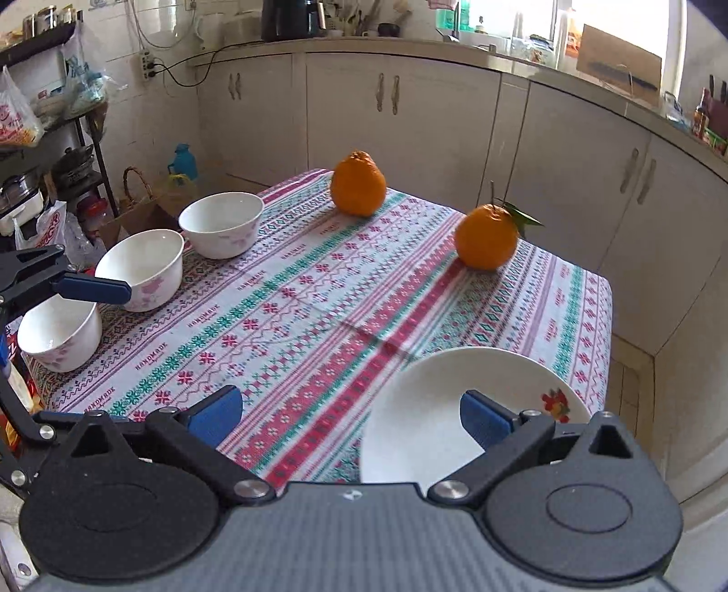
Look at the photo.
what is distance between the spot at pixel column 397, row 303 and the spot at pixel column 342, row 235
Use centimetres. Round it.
15 cm
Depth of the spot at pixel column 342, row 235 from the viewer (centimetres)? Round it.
45 cm
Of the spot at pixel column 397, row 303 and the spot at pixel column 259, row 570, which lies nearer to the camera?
The spot at pixel column 259, row 570
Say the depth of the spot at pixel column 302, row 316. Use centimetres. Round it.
34 cm
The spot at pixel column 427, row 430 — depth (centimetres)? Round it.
25 cm
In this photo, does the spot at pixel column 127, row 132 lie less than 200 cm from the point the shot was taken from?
Yes
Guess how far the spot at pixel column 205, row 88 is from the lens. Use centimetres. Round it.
143 cm
